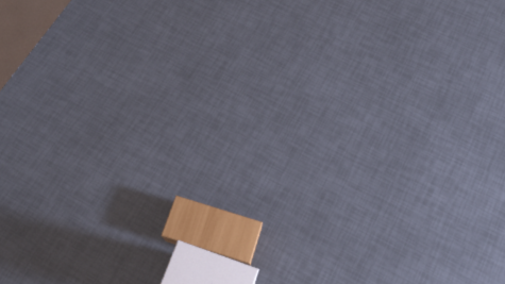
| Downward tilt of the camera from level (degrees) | 69 |
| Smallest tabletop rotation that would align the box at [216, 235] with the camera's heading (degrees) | 77 |
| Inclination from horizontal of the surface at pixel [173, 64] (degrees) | 0 |
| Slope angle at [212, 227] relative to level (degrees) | 0 |
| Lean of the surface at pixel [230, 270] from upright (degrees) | 90 |
